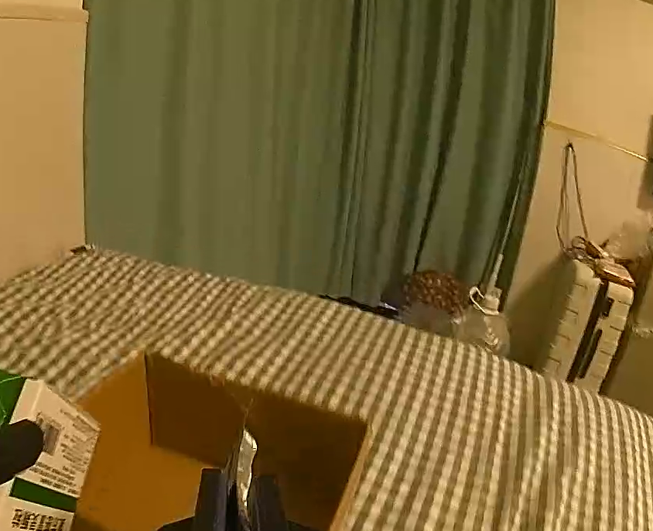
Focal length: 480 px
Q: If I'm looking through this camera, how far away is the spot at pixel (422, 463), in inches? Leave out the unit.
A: 18.6
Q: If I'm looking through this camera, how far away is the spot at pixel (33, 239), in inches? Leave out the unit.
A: 30.0
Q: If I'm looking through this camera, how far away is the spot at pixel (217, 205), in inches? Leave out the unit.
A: 56.9
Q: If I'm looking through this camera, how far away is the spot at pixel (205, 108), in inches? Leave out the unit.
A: 50.3
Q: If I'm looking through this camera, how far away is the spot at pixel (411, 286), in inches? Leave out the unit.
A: 90.8
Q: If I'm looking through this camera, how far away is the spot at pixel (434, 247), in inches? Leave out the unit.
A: 95.2
